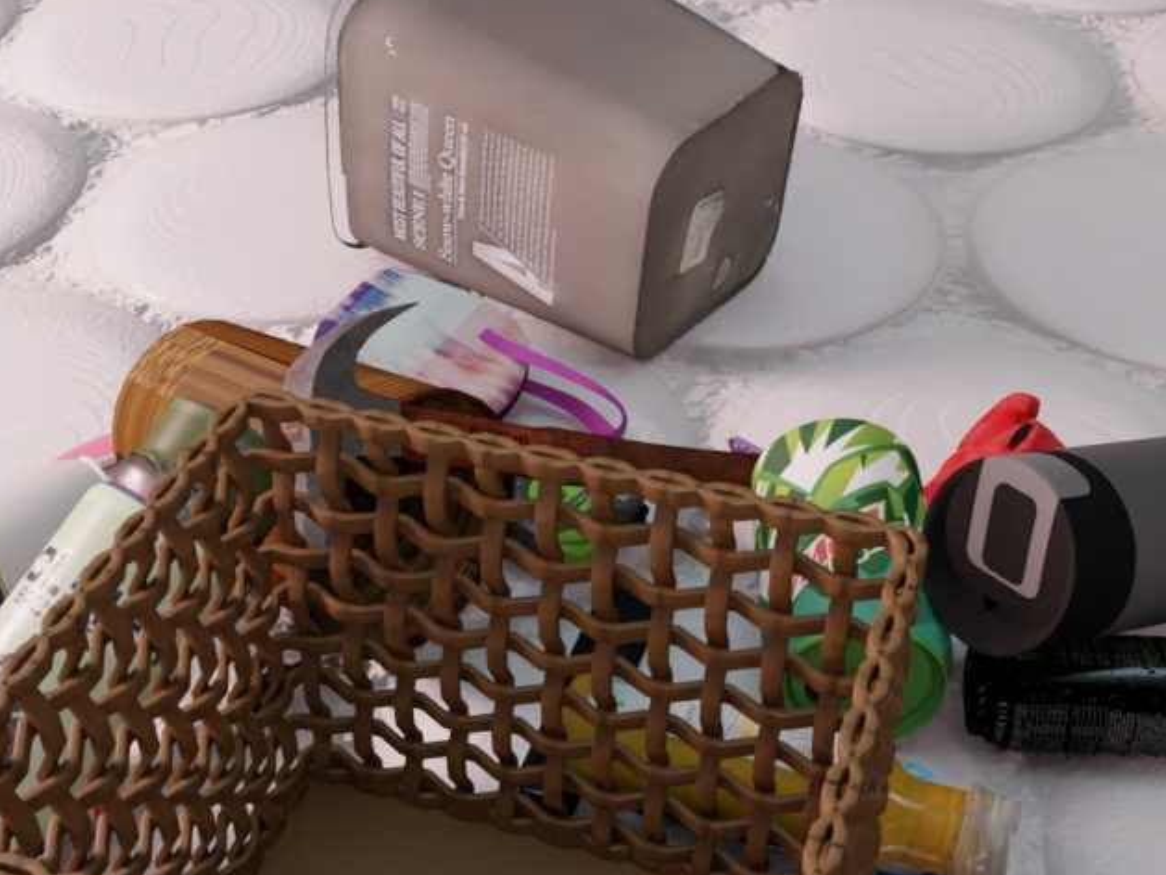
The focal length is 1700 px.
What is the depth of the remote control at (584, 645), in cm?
77.6
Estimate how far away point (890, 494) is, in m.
0.743
